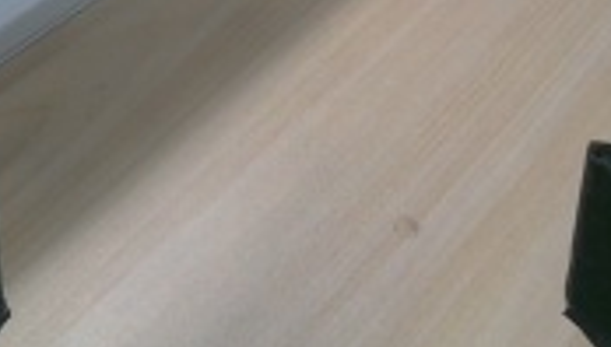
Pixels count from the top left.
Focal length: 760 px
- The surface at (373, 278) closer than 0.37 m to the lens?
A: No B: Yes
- B
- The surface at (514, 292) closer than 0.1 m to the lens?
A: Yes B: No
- B
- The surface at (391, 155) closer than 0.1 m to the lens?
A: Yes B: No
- B
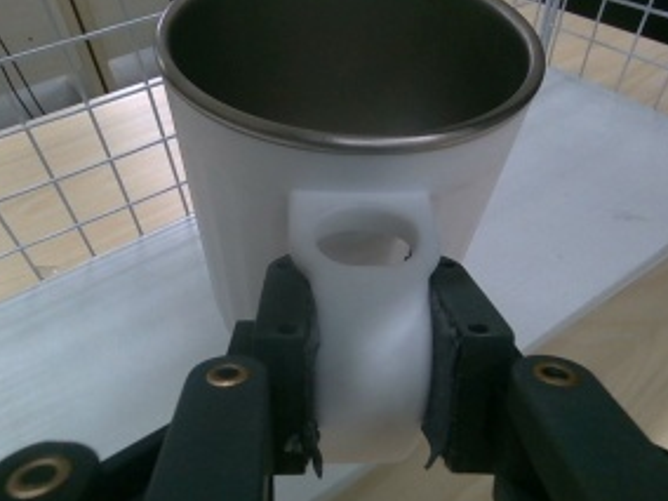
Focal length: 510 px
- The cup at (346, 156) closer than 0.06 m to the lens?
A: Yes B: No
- B
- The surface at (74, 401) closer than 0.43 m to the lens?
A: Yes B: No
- A
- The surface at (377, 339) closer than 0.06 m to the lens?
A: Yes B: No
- B
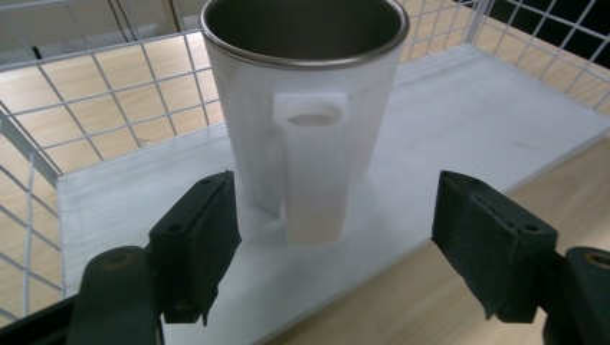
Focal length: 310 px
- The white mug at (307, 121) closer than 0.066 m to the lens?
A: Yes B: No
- B
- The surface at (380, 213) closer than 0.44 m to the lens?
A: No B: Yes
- B
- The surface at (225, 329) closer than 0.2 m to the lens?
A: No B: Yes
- B
